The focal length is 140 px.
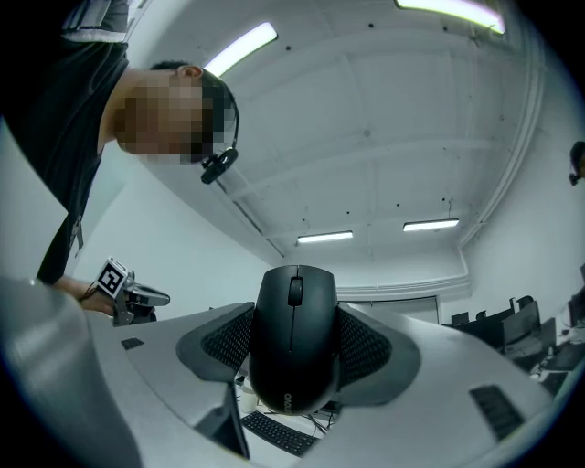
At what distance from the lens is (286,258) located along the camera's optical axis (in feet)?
16.31

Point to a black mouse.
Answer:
(293,366)

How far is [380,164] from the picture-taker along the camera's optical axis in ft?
6.62

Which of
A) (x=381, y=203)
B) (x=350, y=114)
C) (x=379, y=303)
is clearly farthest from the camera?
(x=379, y=303)

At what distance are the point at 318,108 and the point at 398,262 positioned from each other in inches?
156.19

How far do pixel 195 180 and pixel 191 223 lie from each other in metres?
0.90

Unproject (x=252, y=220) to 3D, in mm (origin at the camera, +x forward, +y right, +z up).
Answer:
(3729, -1178, 381)

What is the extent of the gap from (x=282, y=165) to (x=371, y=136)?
5.154 feet

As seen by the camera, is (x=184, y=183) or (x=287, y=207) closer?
(x=184, y=183)

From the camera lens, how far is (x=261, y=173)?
8.484ft

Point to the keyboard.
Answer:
(273, 435)

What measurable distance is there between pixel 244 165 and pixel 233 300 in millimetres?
2760

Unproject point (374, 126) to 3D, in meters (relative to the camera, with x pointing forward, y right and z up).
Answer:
(1.554, 1.153, 1.577)

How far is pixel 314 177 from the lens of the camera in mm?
2501

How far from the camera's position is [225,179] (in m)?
2.85

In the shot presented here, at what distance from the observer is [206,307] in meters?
2.02

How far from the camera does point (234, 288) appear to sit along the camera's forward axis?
8.894 ft

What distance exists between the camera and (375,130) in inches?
62.76

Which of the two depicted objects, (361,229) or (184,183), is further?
(361,229)
